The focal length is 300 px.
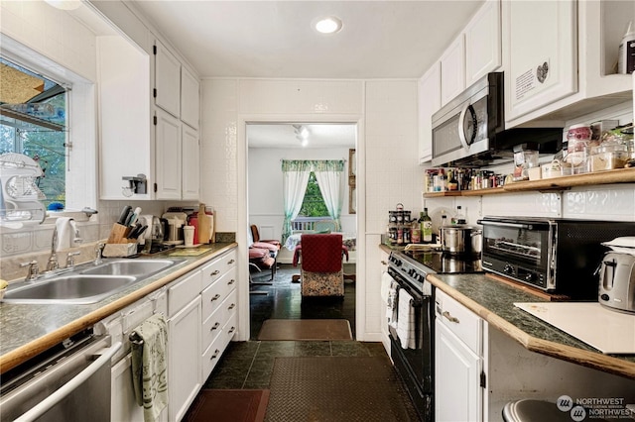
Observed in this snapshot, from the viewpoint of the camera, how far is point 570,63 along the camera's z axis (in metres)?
1.16

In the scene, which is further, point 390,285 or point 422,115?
point 422,115

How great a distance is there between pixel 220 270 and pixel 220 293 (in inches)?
7.0

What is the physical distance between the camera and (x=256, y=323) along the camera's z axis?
3.30 metres

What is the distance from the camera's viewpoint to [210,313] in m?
2.16

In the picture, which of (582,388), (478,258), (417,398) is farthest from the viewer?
(478,258)

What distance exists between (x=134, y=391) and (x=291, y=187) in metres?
5.43

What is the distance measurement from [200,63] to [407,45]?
67.1 inches

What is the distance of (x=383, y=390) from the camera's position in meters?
2.12

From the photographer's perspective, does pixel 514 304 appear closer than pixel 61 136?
Yes

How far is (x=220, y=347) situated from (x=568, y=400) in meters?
2.16

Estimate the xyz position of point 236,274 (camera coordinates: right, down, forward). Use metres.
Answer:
(-0.77, 0.61, 2.88)

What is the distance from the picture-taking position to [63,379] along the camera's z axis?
0.90 m

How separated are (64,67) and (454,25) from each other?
7.90 feet

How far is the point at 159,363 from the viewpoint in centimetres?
133

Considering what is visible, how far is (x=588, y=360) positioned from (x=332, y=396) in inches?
65.3

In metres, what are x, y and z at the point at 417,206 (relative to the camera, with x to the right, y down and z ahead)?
(0.97, -0.04, 2.96)

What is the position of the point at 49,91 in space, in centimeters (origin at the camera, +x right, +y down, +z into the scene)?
(-161, -72, 182)

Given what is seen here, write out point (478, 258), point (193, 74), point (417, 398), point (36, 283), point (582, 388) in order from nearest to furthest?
1. point (582, 388)
2. point (36, 283)
3. point (417, 398)
4. point (478, 258)
5. point (193, 74)

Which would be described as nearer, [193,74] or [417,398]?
[417,398]

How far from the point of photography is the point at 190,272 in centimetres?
181

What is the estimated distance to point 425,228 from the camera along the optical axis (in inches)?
106

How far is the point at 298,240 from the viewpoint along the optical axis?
19.2 feet
